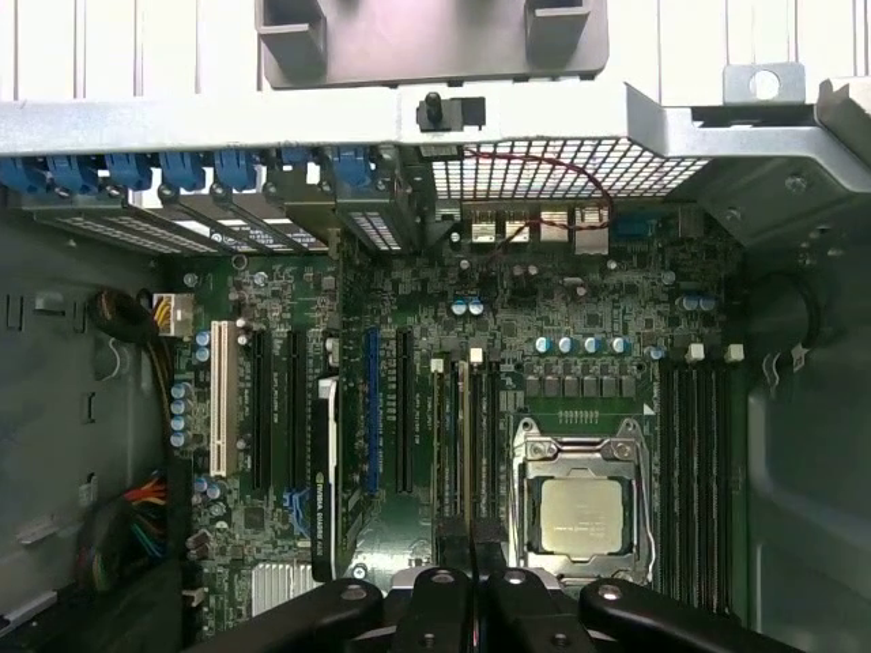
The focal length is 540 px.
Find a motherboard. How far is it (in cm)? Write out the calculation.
Position in the image: (531, 387)
Endpoints: (172, 434), (738, 406)
Apparent span = √((738 - 172)² + (434 - 406)²) = 567 px
Real span ≈ 31.3 cm
Distance from the camera = focal length · real span / apparent span = 540 · 31.3 / 567 = 29.8 cm
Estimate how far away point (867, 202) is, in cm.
17.3
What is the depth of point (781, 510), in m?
0.27
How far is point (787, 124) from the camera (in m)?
0.17
